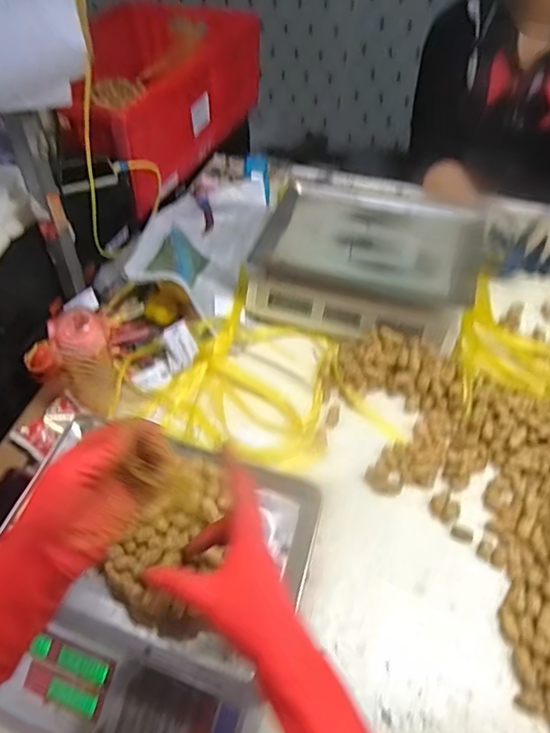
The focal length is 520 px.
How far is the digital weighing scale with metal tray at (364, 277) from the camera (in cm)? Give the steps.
Opposite edges: (247, 264), (482, 264)
Real size ≈ 41.3 cm
Apparent size = 482 − 247 = 235 px
Depth = focal length × real size / apparent size = 520 × 41.3 / 235 = 91.4 cm
